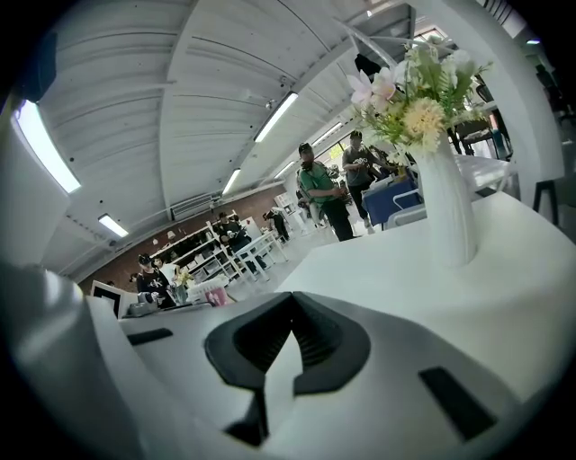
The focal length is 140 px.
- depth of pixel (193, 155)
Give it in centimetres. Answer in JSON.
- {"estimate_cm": 214.9}
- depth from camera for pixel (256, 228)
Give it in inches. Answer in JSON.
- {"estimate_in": 174.9}
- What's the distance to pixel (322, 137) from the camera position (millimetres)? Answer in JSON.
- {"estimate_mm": 3865}
